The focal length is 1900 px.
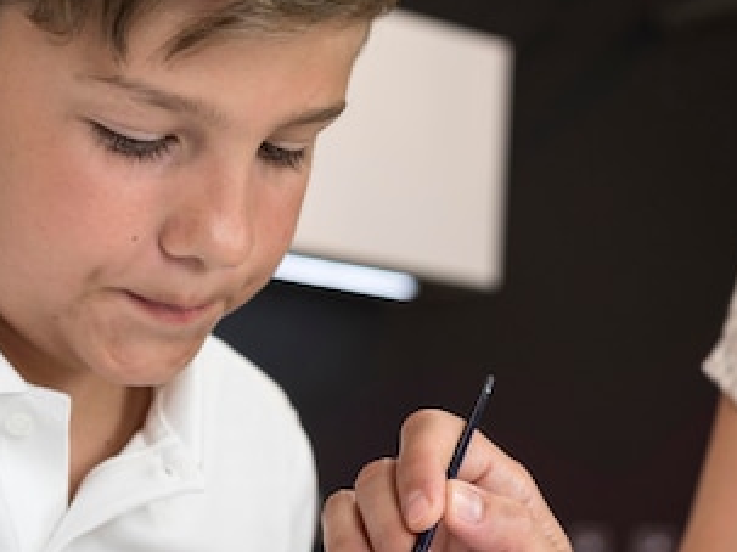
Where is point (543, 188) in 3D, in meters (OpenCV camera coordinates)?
(0.44, -0.22, 4.72)

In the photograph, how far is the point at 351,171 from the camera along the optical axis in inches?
145

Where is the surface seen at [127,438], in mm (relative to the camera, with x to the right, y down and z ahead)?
(-164, 111, 1302)

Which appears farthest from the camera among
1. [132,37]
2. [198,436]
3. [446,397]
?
[446,397]

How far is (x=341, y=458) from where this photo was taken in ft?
13.6

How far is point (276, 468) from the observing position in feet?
4.76

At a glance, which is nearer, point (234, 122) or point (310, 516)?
point (234, 122)

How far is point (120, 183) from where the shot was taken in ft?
3.53

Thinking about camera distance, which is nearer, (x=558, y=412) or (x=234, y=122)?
(x=234, y=122)

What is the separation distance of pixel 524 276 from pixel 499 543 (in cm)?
366

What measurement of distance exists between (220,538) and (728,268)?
156 inches

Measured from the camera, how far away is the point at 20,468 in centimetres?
119

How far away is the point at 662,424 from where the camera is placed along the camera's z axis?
4937 millimetres

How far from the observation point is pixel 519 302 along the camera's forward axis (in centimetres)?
463

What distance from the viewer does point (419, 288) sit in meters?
4.10

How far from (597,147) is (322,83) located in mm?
3801

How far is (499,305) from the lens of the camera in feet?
15.0

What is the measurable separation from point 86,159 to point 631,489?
3873 millimetres

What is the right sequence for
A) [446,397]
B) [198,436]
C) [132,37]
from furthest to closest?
[446,397]
[198,436]
[132,37]

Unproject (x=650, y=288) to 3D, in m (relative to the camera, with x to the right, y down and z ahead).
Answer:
(0.74, 0.03, 4.96)

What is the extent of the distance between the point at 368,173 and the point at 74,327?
8.50ft

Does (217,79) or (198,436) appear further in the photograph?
(198,436)

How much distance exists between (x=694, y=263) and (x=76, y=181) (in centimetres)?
412
